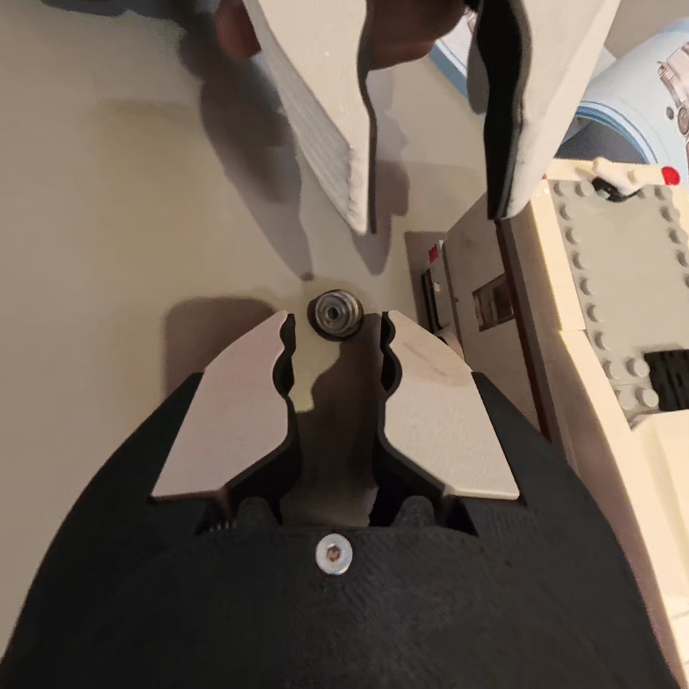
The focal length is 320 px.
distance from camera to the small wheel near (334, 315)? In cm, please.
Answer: about 14.6 cm
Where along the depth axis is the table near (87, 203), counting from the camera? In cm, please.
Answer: about 14.1 cm
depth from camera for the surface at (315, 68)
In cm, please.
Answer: about 6.5 cm
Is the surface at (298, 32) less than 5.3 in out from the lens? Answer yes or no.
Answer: yes
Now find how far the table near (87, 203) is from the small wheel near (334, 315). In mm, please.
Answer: about 124 mm
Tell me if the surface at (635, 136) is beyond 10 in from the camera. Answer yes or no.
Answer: no
